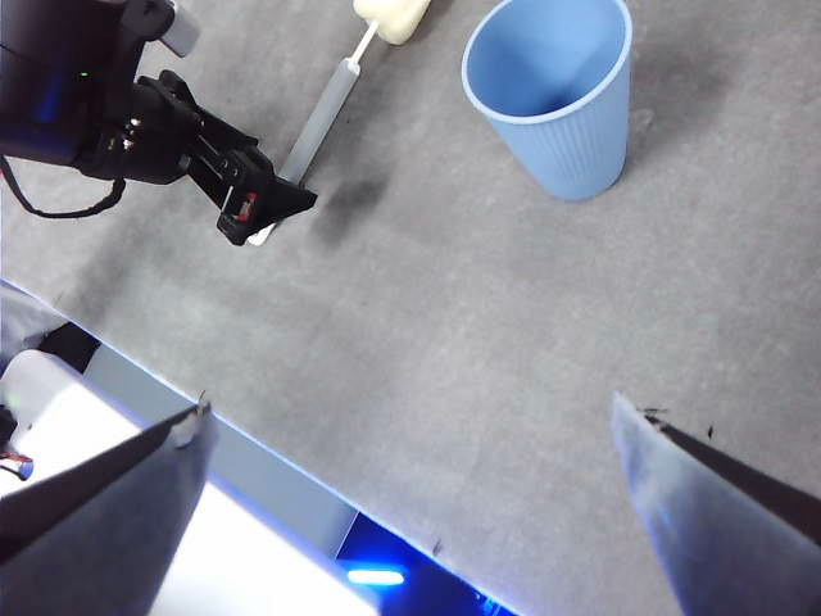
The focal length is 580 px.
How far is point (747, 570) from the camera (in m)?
0.091
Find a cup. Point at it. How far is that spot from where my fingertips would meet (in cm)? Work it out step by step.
Where the fingertips would meet: pixel (420, 417), depth ≈ 13.4 cm
Cup: pixel (554, 95), depth ≈ 35.3 cm
Forward = object depth - fingertip depth = 35.3 - 13.4 = 21.9 cm
Right of the fingertips ≈ 8.2 cm
Down from the fingertips ≈ -15.4 cm
Straight-line distance = √(forward² + right² + down²) = √(21.9² + 8.2² + (-15.4)²) = 28.0 cm
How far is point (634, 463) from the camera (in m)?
0.123
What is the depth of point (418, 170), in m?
0.428
